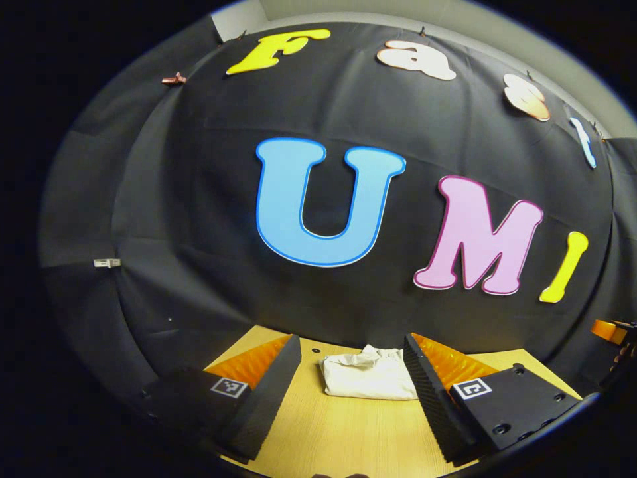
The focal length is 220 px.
**The white garment located at column 369, row 380 from the spot at column 521, row 186, distance?
A. 13.9 in
B. 19.7 in
C. 28.0 in**
C.

**What's the distance to the white garment located at column 369, row 380 from the camera position?
A. 9.8 in
B. 17.2 in**
B.

**Which object lies further away from the lens, the spot at column 427, row 281 or the spot at column 415, row 132?
A. the spot at column 427, row 281
B. the spot at column 415, row 132**
A.

**I need to know: is the spot at column 298, row 307 nearer the camera than the spot at column 232, row 142 is?
A. Yes
B. No**
B.

**At what distance from the camera does the spot at column 403, row 137 appear?
A. 15.5 in
B. 48.3 in
C. 8.7 in
D. 27.3 in**
A.

